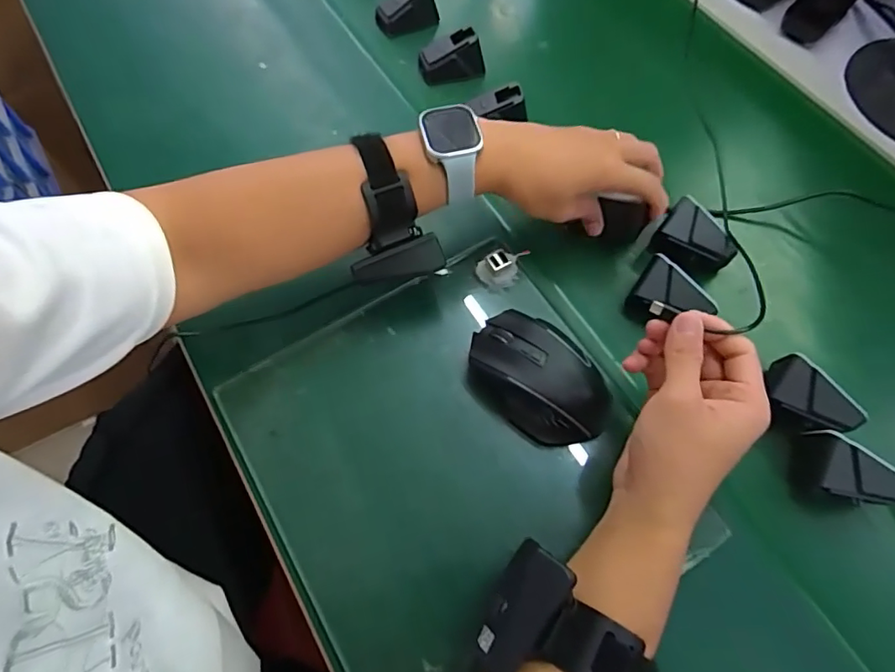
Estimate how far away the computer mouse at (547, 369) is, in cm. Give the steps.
Edge pixels: (486, 321), (596, 438)
Real size ≈ 12.3 cm
Size in the image = √((596 − 486)² + (438 − 321)²) = 161 px
Focal length ≈ 530 px
Depth = focal length × real size ÷ size in the image = 530 × 12.3 ÷ 161 = 40.5 cm
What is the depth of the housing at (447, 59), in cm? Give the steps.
Edge pixels: (418, 65), (481, 50)
Real size ≈ 7.0 cm
Size in the image = √((481 − 418)² + (65 − 50)²) = 65 px
Depth = focal length × real size ÷ size in the image = 530 × 7.0 ÷ 65 = 57.1 cm
